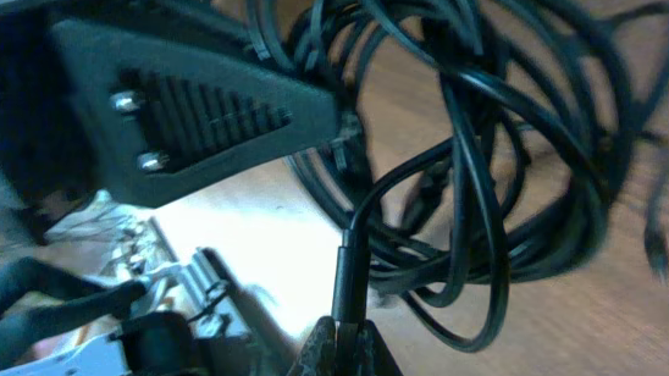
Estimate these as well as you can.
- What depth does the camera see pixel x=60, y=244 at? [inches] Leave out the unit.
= 89.9
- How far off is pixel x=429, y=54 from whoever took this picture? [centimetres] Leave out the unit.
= 10.6
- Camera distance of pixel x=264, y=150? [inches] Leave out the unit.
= 5.0
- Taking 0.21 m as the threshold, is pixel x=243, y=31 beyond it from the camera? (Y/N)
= N
